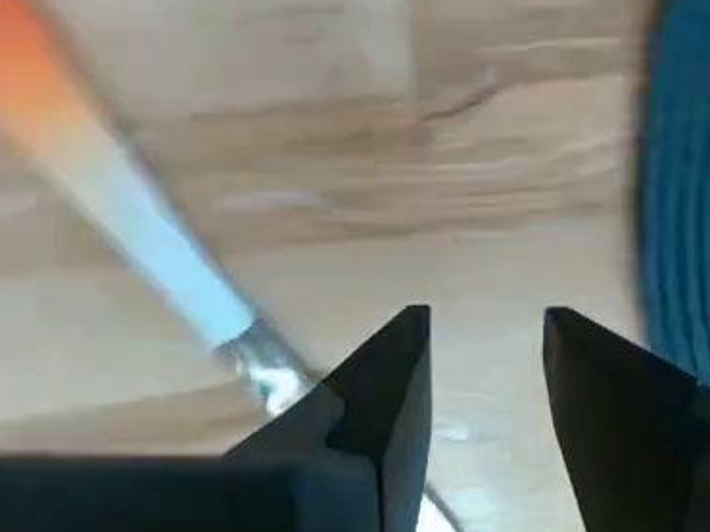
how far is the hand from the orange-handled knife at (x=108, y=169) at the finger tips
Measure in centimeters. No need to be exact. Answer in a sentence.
The orange-handled knife at (x=108, y=169) is located 8 centimeters from the end effector's fingertips.
